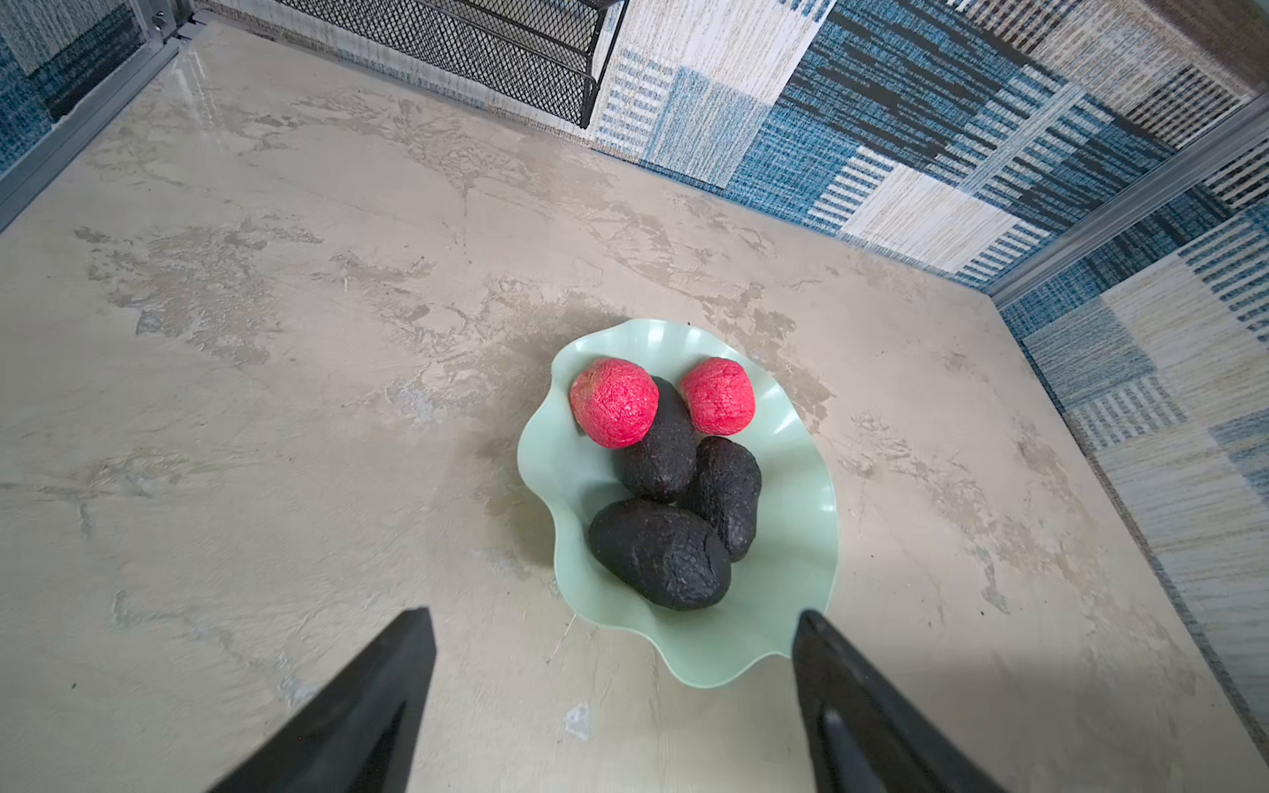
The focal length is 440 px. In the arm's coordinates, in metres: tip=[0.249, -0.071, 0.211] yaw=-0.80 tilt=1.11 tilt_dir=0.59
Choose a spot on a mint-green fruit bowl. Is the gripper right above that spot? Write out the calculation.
Mint-green fruit bowl: at (711, 642)
Going straight down, the gripper lands at: (483, 691)
Offset right in the image ~ 0.119 m
Offset up in the image ~ 0.020 m
Image right, in the arm's axes = (cos(yaw), sin(yaw)) = (cos(-0.80), sin(-0.80)) = (0.697, -0.717)
Image up, in the arm's axes = (-sin(yaw), cos(yaw)) = (0.717, 0.697)
Move = offset right * image right + offset up * image up = 0.119 * (0.697, -0.717) + 0.020 * (0.717, 0.697) = (0.097, -0.071) m
New position = tip + move = (0.249, -0.071) + (0.097, -0.071) = (0.346, -0.142) m
Length of the move = sqrt(0.097**2 + (-0.071)**2) = 0.120 m
Lined up (within 0.02 m)? 0.120 >= 0.02, so no
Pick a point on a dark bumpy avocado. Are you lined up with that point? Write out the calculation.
Dark bumpy avocado: at (650, 540)
Going straight down, the gripper lands at: (483, 691)
Offset right in the image ~ 0.081 m
Offset up in the image ~ 0.069 m
Image right, in the arm's axes = (cos(yaw), sin(yaw)) = (cos(-0.80), sin(-0.80)) = (0.697, -0.717)
Image up, in the arm's axes = (-sin(yaw), cos(yaw)) = (0.717, 0.697)
Move = offset right * image right + offset up * image up = 0.081 * (0.697, -0.717) + 0.069 * (0.717, 0.697) = (0.106, -0.010) m
New position = tip + move = (0.249, -0.071) + (0.106, -0.010) = (0.355, -0.081) m
Length of the move = sqrt(0.106**2 + (-0.010)**2) = 0.106 m
Lined up (within 0.02 m)? 0.106 >= 0.02, so no
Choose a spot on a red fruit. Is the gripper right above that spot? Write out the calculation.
Red fruit: at (615, 394)
Going straight down, the gripper lands at: (483, 691)
Offset right in the image ~ 0.050 m
Offset up in the image ~ 0.148 m
Image right, in the arm's axes = (cos(yaw), sin(yaw)) = (cos(-0.80), sin(-0.80)) = (0.697, -0.717)
Image up, in the arm's axes = (-sin(yaw), cos(yaw)) = (0.717, 0.697)
Move = offset right * image right + offset up * image up = 0.050 * (0.697, -0.717) + 0.148 * (0.717, 0.697) = (0.141, 0.067) m
New position = tip + move = (0.249, -0.071) + (0.141, 0.067) = (0.390, -0.004) m
Length of the move = sqrt(0.141**2 + 0.067**2) = 0.156 m
Lined up (within 0.02 m)? 0.156 >= 0.02, so no
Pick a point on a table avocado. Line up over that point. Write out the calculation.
Table avocado: at (654, 464)
Going straight down, the gripper lands at: (483, 691)
Offset right in the image ~ 0.087 m
Offset up in the image ~ 0.118 m
Image right, in the arm's axes = (cos(yaw), sin(yaw)) = (cos(-0.80), sin(-0.80)) = (0.697, -0.717)
Image up, in the arm's axes = (-sin(yaw), cos(yaw)) = (0.717, 0.697)
Move = offset right * image right + offset up * image up = 0.087 * (0.697, -0.717) + 0.118 * (0.717, 0.697) = (0.145, 0.020) m
New position = tip + move = (0.249, -0.071) + (0.145, 0.020) = (0.394, -0.051) m
Length of the move = sqrt(0.145**2 + 0.020**2) = 0.146 m
Lined up before moving (within 0.02 m)? 0.146 >= 0.02, so no
